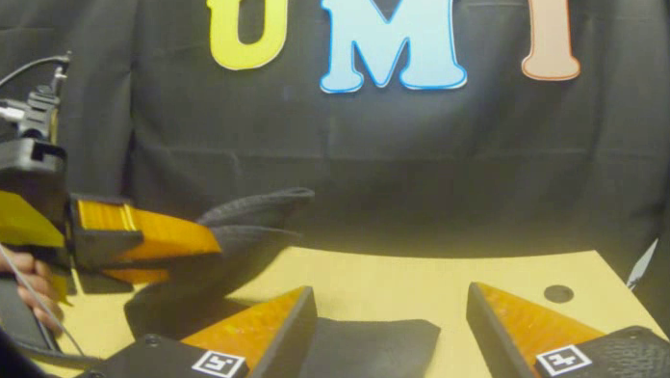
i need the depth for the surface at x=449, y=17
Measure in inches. 21.5 in
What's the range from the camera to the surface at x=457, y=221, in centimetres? 71.3 cm
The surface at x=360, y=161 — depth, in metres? 0.755 m
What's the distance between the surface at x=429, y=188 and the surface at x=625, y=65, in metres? 0.612 m
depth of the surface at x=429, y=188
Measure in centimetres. 71.1 cm
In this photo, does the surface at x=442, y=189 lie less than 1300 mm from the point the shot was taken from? yes
